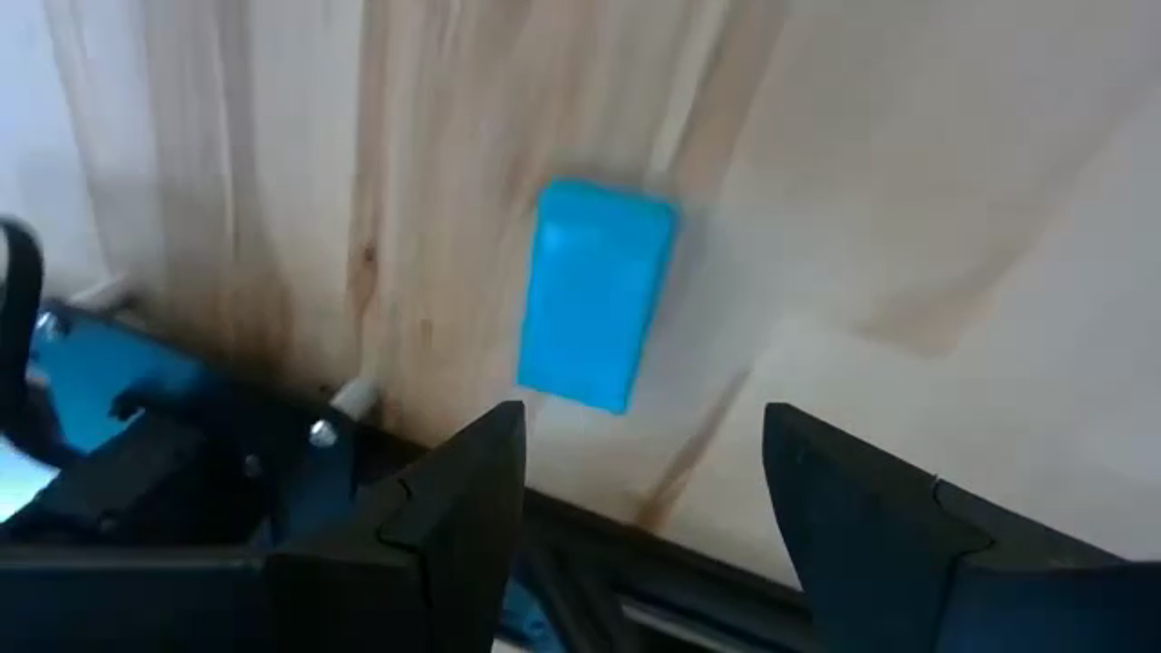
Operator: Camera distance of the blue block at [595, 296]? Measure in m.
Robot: 0.166
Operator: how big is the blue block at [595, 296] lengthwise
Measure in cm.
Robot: 6.7
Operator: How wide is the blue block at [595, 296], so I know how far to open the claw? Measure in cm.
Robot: 3.7
